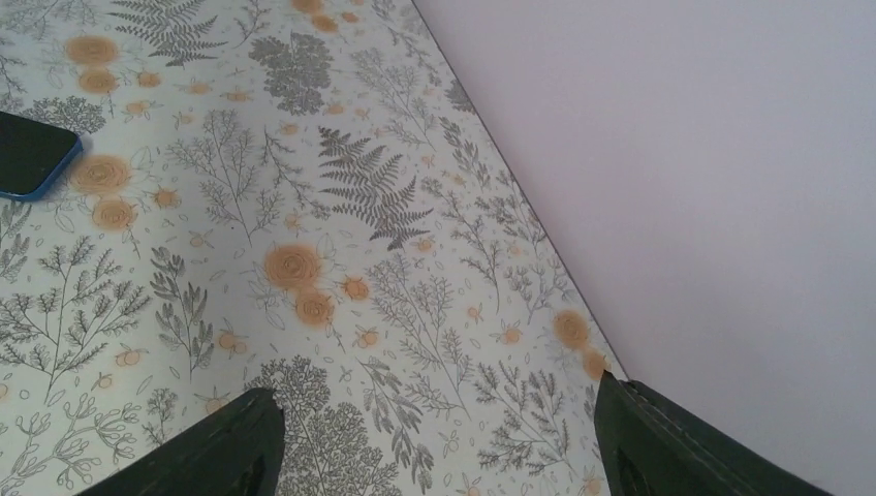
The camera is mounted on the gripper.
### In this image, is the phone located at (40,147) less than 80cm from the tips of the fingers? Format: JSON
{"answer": true}

